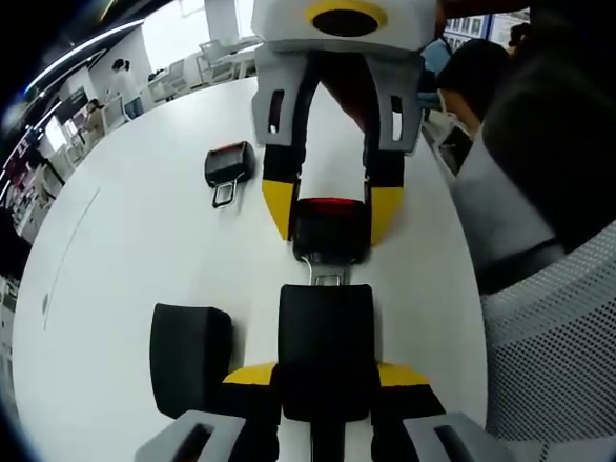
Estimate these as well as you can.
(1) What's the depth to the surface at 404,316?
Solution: Close to 5.2 inches.
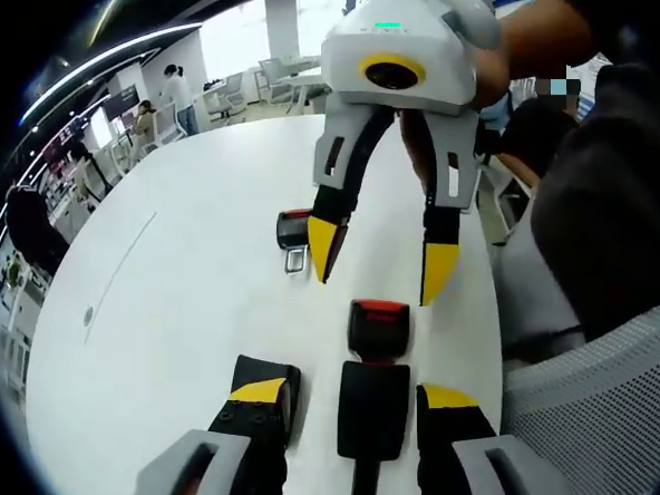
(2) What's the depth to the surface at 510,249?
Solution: Close to 10.0 inches.
